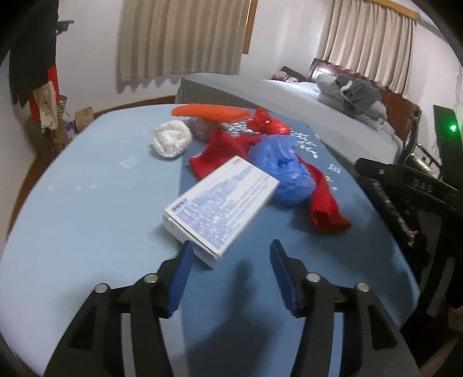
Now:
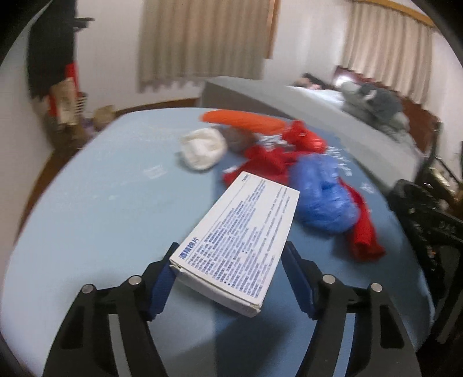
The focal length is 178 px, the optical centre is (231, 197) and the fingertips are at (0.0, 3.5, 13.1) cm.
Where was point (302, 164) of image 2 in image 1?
[261, 144]
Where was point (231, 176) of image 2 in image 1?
[196, 160]
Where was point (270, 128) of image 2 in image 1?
[232, 116]
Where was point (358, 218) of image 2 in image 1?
[315, 187]
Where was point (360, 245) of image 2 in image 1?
[319, 213]
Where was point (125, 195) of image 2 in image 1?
[103, 184]
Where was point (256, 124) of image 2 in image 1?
[220, 113]
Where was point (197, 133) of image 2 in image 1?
[166, 125]
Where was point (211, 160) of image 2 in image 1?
[178, 148]
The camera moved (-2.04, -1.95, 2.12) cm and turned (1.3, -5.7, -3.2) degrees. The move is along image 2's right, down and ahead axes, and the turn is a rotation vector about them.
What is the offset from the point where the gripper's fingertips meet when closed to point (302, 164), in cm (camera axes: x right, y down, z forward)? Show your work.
In image 1: (261, 144)
Lens distortion: too large to triangulate
Estimated depth ≈ 18.3 cm
Right of the camera ≈ 7.9 cm
Down from the camera ≈ -3.6 cm
Offset = (right, down, depth) − fingertips = (7.9, -3.6, 18.3) − (0.0, 3.5, 13.1) = (7.9, -7.1, 5.2) cm
Between the fingers? no
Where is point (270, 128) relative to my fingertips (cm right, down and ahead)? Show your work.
In image 1: (232, 116)
Lens distortion: too large to triangulate
Estimated depth ≈ 21.9 cm
Right of the camera ≈ 5.2 cm
Down from the camera ≈ -9.1 cm
Offset = (right, down, depth) − fingertips = (5.2, -9.1, 21.9) − (0.0, 3.5, 13.1) = (5.2, -12.6, 8.8) cm
Between the fingers? no
